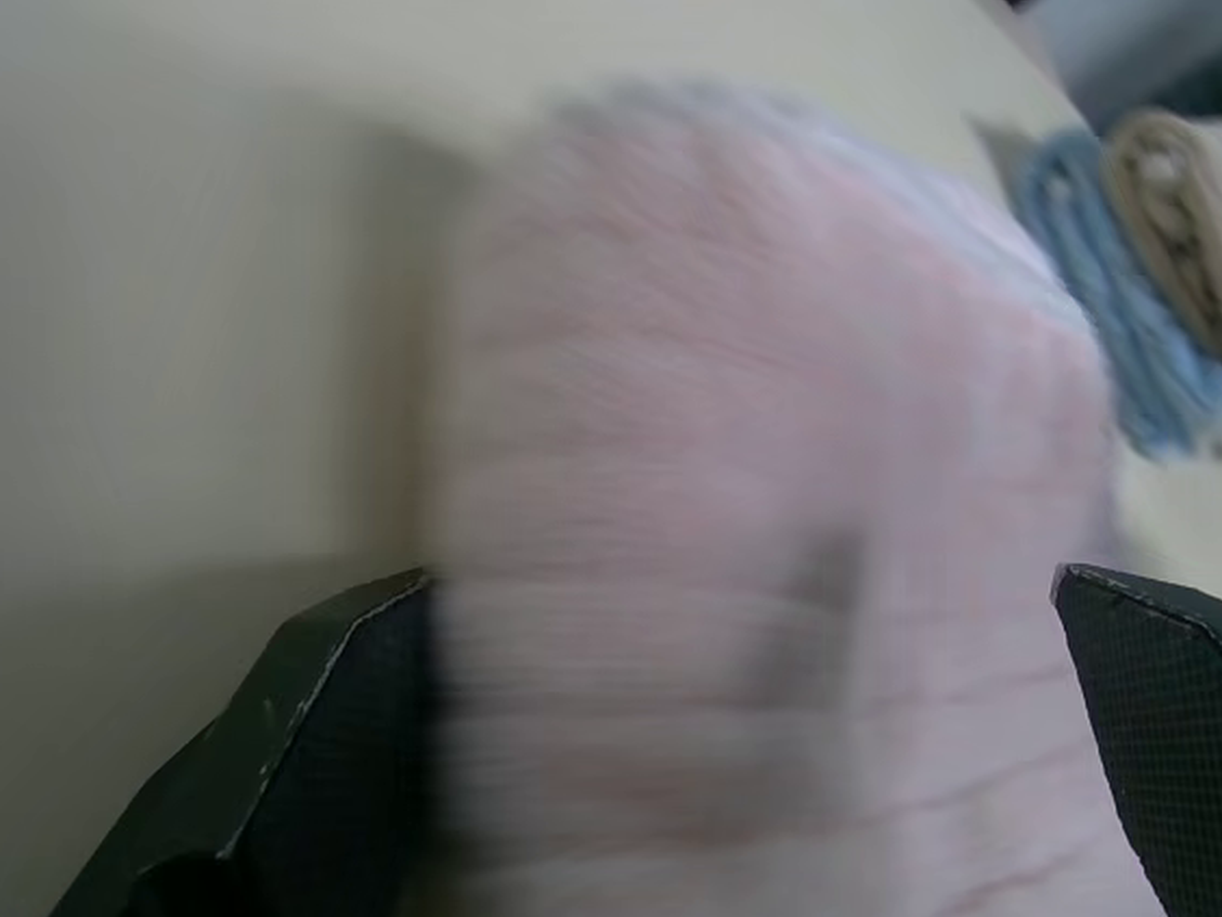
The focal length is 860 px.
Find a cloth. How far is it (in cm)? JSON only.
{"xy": [1181, 404], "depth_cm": 35.9}
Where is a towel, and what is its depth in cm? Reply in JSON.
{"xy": [748, 636], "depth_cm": 9.1}
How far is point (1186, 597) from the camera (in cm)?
8.0
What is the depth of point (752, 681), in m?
0.091
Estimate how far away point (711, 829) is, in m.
0.083
